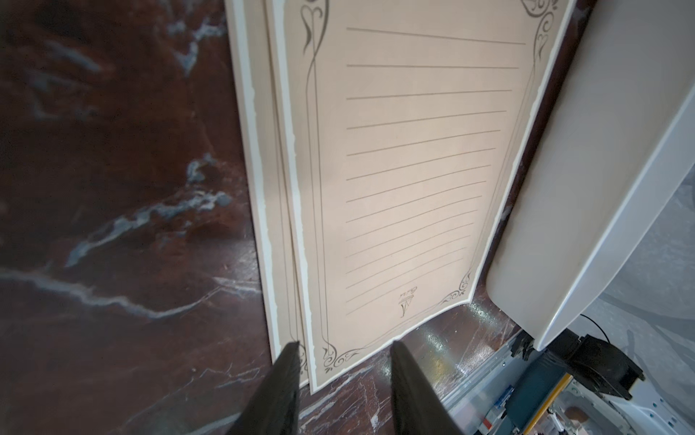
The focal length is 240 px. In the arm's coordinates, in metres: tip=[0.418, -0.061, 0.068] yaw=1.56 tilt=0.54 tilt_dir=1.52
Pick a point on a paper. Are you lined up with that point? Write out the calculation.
Paper: pixel (411, 85)
Spot straight below the gripper: (297, 273)
Offset right in the picture ~ 0.068 m
Offset up in the picture ~ 0.086 m
Picture right, in the arm's axes = (cos(yaw), sin(yaw)) = (cos(1.56), sin(1.56)) = (0.011, 1.000)
Picture up, in the arm's axes = (-sin(yaw), cos(yaw)) = (-1.000, 0.011)
Move = offset right * picture right + offset up * picture up = 0.068 * (0.011, 1.000) + 0.086 * (-1.000, 0.011) = (-0.085, 0.069) m
New position = tip + move = (0.418, -0.061) + (-0.085, 0.069) = (0.333, 0.008) m
Distance to move = sqrt((-0.085)**2 + 0.069**2) = 0.109 m
Lined up (within 0.02 m)? 0.109 >= 0.02, so no
